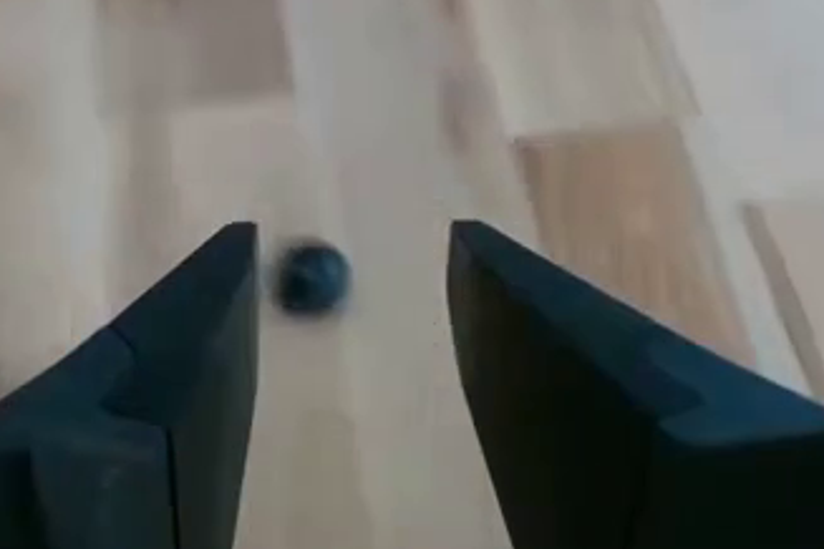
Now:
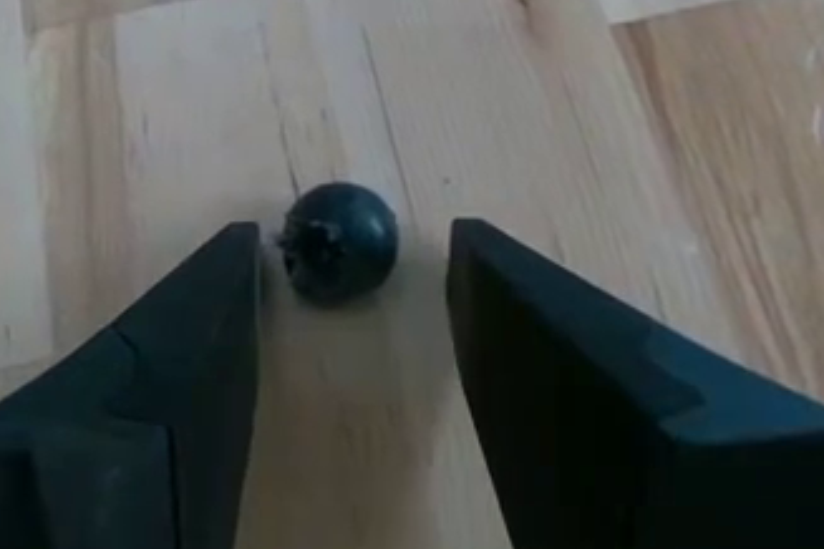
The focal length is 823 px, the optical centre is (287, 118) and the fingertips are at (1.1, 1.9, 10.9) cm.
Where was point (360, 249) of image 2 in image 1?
[328, 294]
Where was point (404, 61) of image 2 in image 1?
[367, 161]
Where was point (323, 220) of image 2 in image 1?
[304, 273]
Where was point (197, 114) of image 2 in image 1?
[219, 189]
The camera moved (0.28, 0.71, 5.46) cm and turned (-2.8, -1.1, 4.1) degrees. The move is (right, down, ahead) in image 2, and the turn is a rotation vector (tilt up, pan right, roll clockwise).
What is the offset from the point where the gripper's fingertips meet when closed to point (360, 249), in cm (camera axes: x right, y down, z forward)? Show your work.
Same point in image 1: (328, 294)
Lens distortion: small
With the camera's turn undone = (328, 294) rotated by (2.8, 1.1, -4.1) degrees = (354, 249)
Parallax in x = 354 − 360 = -6 px, too small to triangulate
Estimated depth ≈ 10.5 cm
Right of the camera = (x − centre x) × depth / focal length = (360 − 287) × 10.5 / 823 = 0.9 cm
Down from the camera = (y − centre y) × depth / focal length = (249 − 118) × 10.5 / 823 = 1.7 cm
Offset = (right, down, depth) − fingertips = (0.9, 1.7, 10.5) − (1.1, 1.9, 10.9) = (-0.2, -0.2, -0.4) cm
Would the fingertips close on that exact spot? yes
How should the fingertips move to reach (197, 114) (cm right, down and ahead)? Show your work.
Same point in image 1: (219, 189)
Lens distortion: small
With the camera's turn undone = (219, 189) rotated by (2.8, 1.1, -4.1) degrees = (239, 153)
Parallax in x = 239 − 197 = 42 px
Pixels from centre = 239 − 287 = -48 px
Depth = (focal length × move right − pixels from centre × move ahead) / parallax = (823 × 0.28 − (-48) × 5.46) / 42 = (230.44 − (-262.08)) / 42 = 492.52 / 42 = 11.7 cm
Right of the camera = (x − centre x) × depth / focal length = (197 − 287) × 11.7 / 823 = -1.3 cm
Down from the camera = (y − centre y) × depth / focal length = (114 − 118) × 11.7 / 823 = -0.1 cm
Offset = (right, down, depth) − fingertips = (-1.3, -0.1, 11.7) − (1.1, 1.9, 10.9) = (-2.4, -2.0, 0.8) cm
Would the fingertips close on that exact spot? maybe
